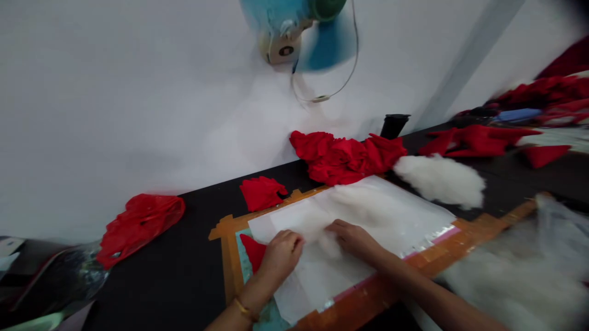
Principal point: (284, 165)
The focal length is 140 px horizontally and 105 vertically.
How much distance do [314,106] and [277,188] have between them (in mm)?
436

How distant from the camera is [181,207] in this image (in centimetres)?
52.2

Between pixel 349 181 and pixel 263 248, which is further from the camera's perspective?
pixel 349 181

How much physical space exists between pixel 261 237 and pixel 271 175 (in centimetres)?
53.5

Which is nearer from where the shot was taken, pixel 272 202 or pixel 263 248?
pixel 263 248

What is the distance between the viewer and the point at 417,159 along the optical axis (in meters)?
0.458

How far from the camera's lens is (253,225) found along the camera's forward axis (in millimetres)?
440

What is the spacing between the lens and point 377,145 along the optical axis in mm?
564

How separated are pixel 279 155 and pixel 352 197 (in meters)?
0.377

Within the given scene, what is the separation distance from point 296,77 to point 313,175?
1.410 feet

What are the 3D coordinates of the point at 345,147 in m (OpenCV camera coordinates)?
(0.218, -0.086, 0.518)

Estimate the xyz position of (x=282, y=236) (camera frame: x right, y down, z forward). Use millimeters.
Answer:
(-5, 212, 325)

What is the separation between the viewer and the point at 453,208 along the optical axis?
1.348ft

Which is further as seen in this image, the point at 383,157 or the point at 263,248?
the point at 383,157

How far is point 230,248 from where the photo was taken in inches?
15.51

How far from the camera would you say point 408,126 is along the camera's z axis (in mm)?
909

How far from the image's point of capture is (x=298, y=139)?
58.6 cm

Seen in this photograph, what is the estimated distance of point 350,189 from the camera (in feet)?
1.473

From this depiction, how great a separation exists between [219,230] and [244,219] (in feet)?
0.267

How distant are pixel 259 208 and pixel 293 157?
0.338m

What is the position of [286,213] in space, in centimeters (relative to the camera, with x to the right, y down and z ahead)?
(0.5, 20.5, 46.2)
